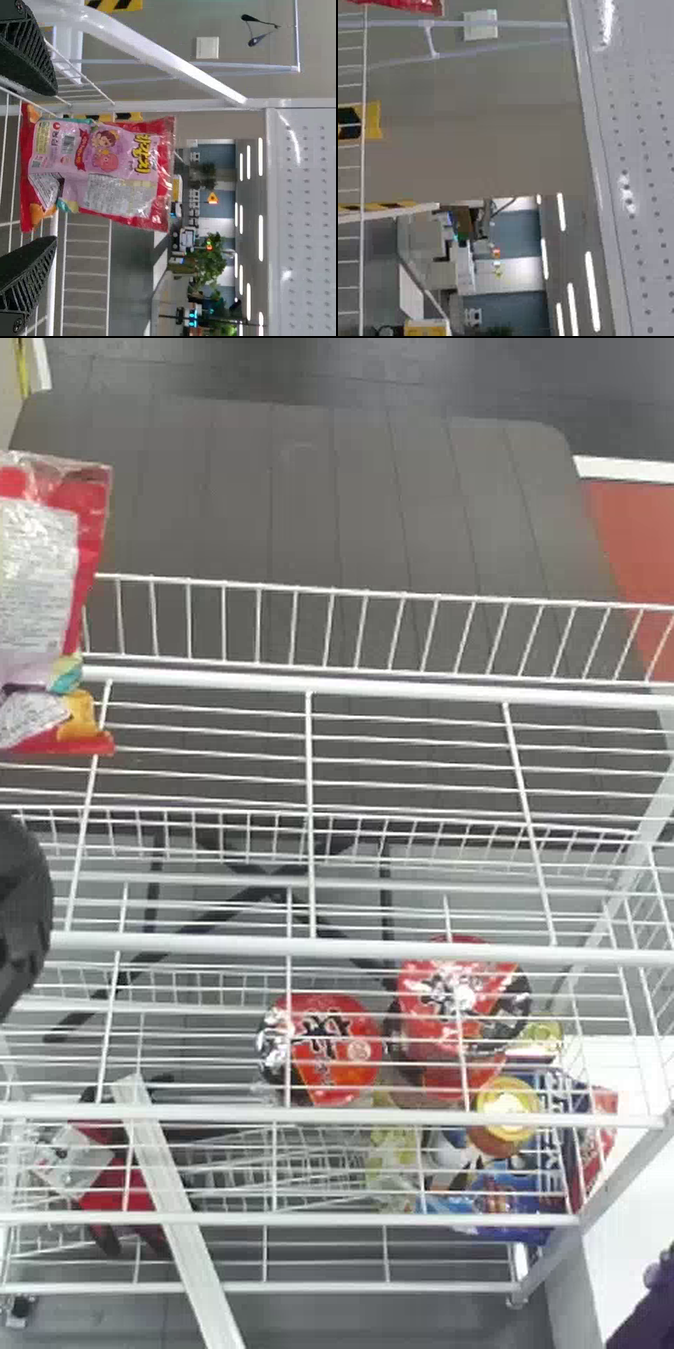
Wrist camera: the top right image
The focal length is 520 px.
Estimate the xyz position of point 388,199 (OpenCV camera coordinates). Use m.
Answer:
(-0.549, 0.148, 2.389)

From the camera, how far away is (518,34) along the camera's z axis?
191.7cm

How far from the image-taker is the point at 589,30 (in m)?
0.633

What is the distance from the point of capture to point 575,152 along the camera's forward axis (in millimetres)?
2103

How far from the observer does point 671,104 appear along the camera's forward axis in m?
0.596

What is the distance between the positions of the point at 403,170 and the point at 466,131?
39.8 centimetres

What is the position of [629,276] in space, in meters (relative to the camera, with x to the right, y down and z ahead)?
(0.119, 0.106, 0.513)

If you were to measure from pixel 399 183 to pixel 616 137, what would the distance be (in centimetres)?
174.8

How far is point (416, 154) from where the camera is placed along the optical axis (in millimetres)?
2004

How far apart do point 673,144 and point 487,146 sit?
4.708ft

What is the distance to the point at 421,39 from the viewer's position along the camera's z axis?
74.85 inches

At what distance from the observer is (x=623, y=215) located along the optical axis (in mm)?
539

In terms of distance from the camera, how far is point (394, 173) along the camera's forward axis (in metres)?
2.136

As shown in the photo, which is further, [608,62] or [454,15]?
[454,15]

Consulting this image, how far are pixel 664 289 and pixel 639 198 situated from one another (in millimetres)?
95

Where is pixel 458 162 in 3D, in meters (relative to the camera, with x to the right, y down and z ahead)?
(-0.193, -0.019, 2.093)

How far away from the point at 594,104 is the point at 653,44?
0.348ft

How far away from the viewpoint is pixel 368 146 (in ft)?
6.255

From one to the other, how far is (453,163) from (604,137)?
5.118 ft
